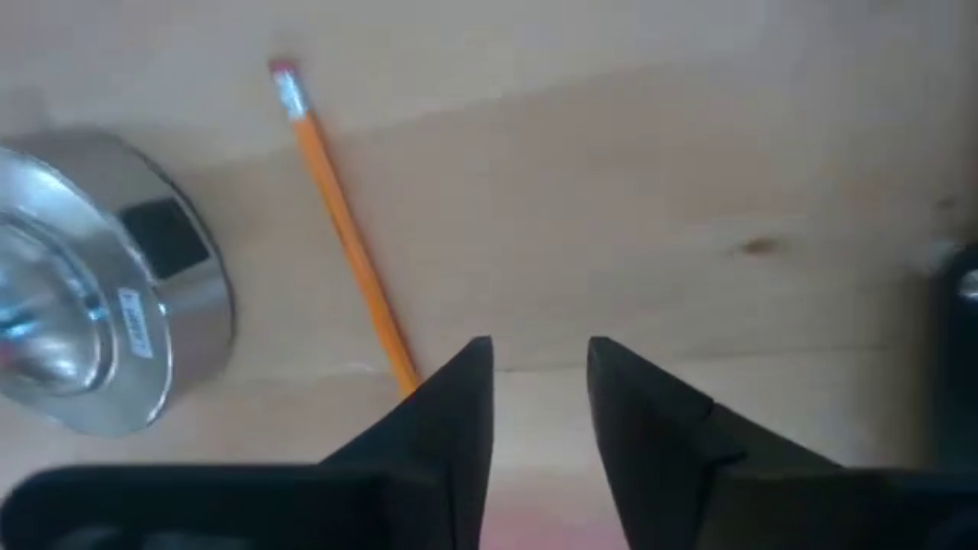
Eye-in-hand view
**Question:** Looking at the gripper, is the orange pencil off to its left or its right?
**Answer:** left

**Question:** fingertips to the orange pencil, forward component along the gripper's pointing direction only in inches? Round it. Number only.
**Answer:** 3

